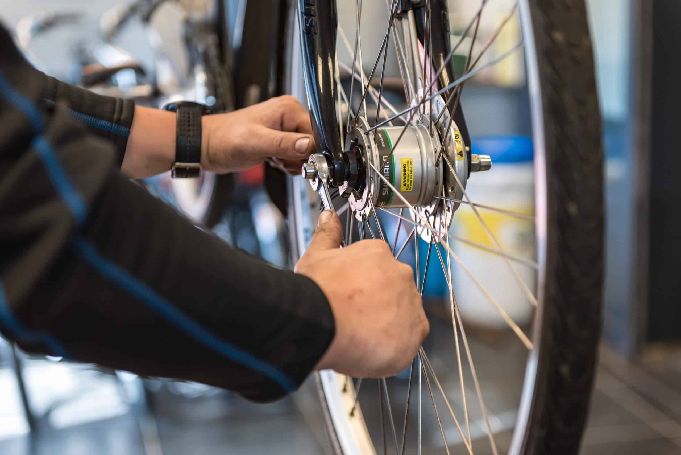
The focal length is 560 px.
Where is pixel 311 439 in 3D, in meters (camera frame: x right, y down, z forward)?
(-0.07, 0.48, 1.26)

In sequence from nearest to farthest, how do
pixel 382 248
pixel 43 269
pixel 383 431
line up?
1. pixel 43 269
2. pixel 382 248
3. pixel 383 431

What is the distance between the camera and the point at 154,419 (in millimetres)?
1328

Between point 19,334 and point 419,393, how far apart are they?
42cm

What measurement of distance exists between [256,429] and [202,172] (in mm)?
603

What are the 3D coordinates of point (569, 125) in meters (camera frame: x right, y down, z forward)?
(0.14, -0.06, 0.34)

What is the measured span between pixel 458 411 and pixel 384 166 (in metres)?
1.05

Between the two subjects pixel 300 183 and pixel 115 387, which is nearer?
pixel 300 183

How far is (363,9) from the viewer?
3.12 ft

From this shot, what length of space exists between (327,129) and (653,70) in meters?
1.24

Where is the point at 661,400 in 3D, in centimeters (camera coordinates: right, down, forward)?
(79, 42, 137)

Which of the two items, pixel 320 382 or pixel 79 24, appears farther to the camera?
pixel 79 24

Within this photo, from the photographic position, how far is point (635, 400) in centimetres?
137

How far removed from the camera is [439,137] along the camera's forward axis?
0.53 meters

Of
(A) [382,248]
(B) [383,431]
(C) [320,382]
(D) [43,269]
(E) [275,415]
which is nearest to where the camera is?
(D) [43,269]

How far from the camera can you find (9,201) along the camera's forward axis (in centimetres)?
26

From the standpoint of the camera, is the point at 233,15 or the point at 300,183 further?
the point at 233,15

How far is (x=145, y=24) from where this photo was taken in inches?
50.8

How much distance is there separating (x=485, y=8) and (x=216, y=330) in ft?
5.67

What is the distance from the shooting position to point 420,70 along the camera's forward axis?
57 centimetres

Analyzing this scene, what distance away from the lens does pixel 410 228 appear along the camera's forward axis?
0.88 meters

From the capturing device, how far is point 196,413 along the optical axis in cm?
135

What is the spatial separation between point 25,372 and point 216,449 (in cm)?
58
